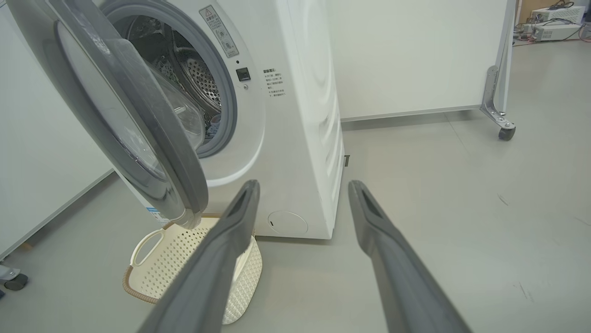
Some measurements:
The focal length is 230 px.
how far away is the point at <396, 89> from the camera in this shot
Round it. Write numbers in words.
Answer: ninety-three centimetres
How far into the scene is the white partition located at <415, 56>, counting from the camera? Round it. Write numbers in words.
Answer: eighty-four centimetres
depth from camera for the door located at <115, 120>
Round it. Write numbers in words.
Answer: fifty-two centimetres
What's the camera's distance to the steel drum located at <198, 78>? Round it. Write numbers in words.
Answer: sixty-six centimetres
